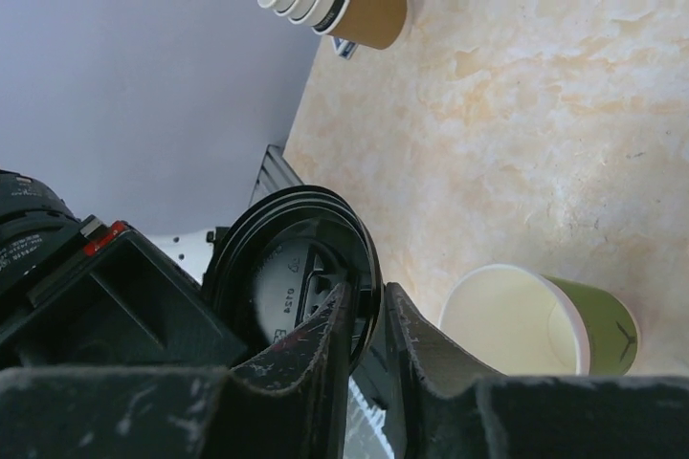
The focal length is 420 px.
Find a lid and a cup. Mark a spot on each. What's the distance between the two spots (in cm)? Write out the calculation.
Lid: pixel (297, 246), depth: about 19.1 cm
Cup: pixel (539, 324), depth: about 31.3 cm
Gap across the image: about 17.1 cm
Depth gap = 31.3 - 19.1 = 12.2 cm
Distance = sqrt(gap across the image^2 + depth gap^2) = sqrt(17.1^2 + 12.2^2) = 21.0 cm
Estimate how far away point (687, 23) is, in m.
0.256
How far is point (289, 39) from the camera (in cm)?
67.1
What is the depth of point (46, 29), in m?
0.522
